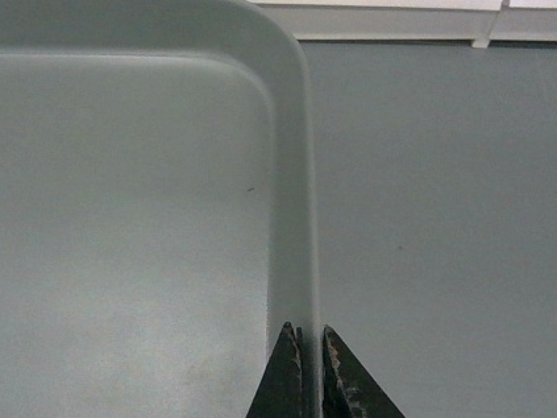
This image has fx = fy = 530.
**Question:** What's the 3D distance pixel (x=99, y=70) to pixel (x=179, y=191) (centimetres)? Round it. Number only.
**Answer:** 5

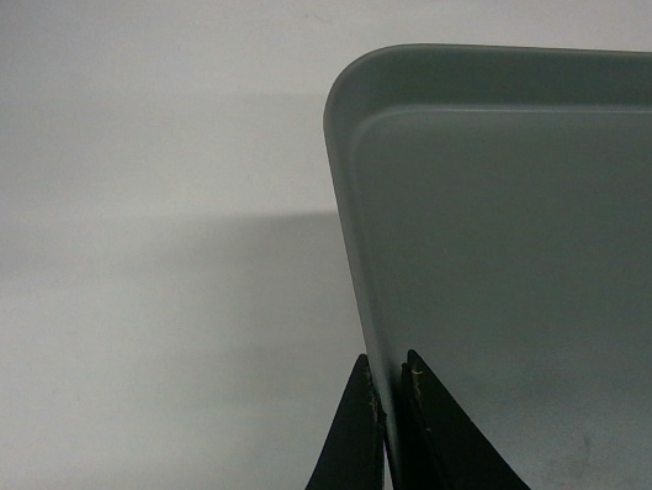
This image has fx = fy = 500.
**Question:** What's the 3D distance pixel (x=259, y=274) to pixel (x=236, y=195) (centimetres)? Round it. Number only.
**Answer:** 5

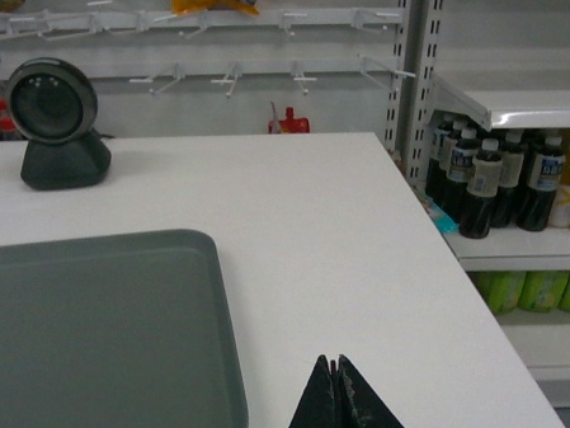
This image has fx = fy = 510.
**Question:** What's the 3D distance pixel (x=130, y=418) to pixel (x=424, y=48) (centimetres)? Round it. Number only.
**Answer:** 112

